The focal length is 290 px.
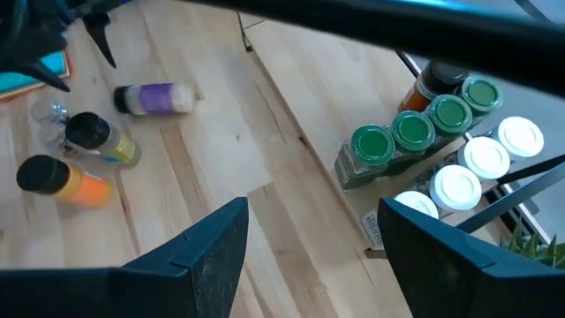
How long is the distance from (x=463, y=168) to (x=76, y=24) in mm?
685

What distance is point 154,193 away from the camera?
427 mm

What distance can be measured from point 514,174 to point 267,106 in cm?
35.9

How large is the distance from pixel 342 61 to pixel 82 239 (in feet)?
1.537

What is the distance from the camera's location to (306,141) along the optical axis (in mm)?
412

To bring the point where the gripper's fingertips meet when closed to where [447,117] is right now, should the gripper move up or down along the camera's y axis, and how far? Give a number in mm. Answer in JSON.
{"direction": "up", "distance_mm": 64}

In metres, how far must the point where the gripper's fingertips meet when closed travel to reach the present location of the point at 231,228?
0.038

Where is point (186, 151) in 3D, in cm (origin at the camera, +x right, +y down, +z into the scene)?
(-15.9, -1.4, 44.9)

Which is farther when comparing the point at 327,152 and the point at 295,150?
the point at 295,150

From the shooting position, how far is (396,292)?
382 millimetres

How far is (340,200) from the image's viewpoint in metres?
0.423

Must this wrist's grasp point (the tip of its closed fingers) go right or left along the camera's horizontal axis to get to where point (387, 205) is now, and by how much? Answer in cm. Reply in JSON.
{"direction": "right", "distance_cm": 2.4}

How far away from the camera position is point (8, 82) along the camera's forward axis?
1.561 feet

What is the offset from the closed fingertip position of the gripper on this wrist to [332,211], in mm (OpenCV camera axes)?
(55, 57, 309)

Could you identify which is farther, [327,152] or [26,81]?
[26,81]

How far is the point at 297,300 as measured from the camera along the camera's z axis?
0.380m

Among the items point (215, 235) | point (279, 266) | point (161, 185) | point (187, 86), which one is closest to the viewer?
point (215, 235)

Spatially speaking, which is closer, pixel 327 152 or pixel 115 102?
pixel 327 152

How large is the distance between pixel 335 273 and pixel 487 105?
0.275m

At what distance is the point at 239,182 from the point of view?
0.433m

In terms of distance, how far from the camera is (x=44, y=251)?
0.400m

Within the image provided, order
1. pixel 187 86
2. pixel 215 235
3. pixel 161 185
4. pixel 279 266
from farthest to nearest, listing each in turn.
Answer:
pixel 187 86
pixel 161 185
pixel 279 266
pixel 215 235

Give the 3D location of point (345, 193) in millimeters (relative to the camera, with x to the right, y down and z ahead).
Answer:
(77, 43, 379)

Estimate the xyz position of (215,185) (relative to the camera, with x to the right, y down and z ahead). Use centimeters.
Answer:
(-10.9, 3.7, 43.2)

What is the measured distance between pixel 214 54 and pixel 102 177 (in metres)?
0.278

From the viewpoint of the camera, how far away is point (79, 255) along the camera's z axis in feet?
1.303

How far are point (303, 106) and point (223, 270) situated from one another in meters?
0.366
